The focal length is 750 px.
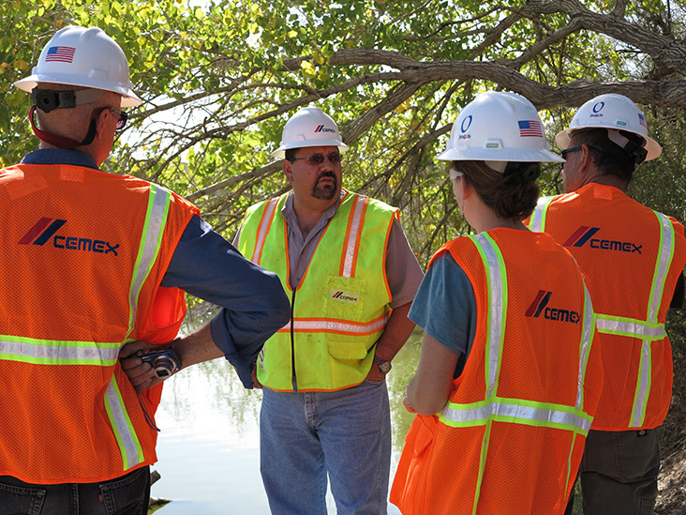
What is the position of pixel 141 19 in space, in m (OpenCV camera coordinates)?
(-1.32, -1.56, 4.95)

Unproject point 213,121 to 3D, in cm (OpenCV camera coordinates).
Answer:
(-99, -104, 576)

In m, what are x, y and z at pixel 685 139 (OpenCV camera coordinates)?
(3.07, -1.06, 6.76)

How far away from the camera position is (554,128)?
8.30 meters

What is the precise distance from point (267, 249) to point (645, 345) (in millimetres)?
1823

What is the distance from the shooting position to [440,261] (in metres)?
2.21

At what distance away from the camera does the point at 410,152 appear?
6.76m

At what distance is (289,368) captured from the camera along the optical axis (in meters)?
3.56

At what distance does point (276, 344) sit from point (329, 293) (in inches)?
14.0

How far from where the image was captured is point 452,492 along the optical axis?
213 cm

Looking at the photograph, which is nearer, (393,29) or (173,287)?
(173,287)

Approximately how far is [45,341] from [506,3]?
778 cm

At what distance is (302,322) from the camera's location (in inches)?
141

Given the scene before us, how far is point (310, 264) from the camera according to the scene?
365 centimetres

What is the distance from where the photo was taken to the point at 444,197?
7.47 m

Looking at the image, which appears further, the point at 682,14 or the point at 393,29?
the point at 682,14

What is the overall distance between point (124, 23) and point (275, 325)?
329cm

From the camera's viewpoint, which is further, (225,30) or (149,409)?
(225,30)

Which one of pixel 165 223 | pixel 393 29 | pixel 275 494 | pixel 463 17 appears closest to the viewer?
pixel 165 223

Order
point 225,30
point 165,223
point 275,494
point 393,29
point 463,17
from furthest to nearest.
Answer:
point 463,17
point 393,29
point 225,30
point 275,494
point 165,223

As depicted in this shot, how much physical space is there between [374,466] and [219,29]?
323 cm

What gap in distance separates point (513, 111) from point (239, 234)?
199cm

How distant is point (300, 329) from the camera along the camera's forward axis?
11.7 feet
